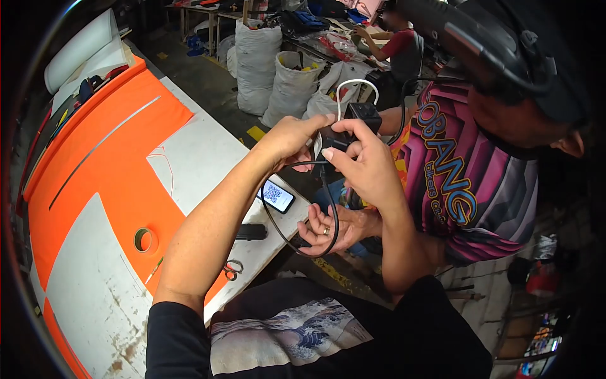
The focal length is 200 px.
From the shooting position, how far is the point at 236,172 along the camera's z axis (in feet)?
0.788

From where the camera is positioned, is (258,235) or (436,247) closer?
(436,247)

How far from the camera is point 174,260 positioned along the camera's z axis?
0.190 meters

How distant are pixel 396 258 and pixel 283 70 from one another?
1.310 metres

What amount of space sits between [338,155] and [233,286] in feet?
1.618

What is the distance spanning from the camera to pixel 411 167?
352mm

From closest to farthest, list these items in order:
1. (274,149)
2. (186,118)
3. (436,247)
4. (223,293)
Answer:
(274,149) → (436,247) → (223,293) → (186,118)

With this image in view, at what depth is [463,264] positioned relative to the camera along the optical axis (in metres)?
0.280

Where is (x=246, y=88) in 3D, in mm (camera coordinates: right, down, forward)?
(-521, -915, 1468)

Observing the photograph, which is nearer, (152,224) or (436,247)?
(436,247)

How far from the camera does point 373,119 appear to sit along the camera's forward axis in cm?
29.4

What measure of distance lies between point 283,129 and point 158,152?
0.671m

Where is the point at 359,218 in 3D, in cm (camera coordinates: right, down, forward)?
(8.9, 4.2, 31.2)

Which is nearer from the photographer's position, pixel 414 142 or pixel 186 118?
pixel 414 142

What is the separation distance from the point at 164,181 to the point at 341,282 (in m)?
1.333

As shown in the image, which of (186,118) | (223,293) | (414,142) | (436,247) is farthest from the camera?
(186,118)

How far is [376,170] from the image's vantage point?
22.7 cm

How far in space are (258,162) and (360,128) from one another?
0.140 metres

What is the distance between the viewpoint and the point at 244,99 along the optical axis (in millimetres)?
1567

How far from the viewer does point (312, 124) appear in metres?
0.271

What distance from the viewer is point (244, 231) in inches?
22.18

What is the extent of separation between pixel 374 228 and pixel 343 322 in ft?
0.588

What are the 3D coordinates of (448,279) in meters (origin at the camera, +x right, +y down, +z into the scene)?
(1.248, 0.757, 1.240)
